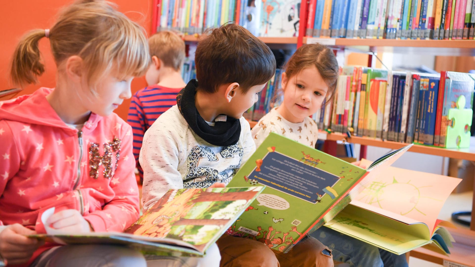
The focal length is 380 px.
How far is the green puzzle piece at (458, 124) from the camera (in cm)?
161.6
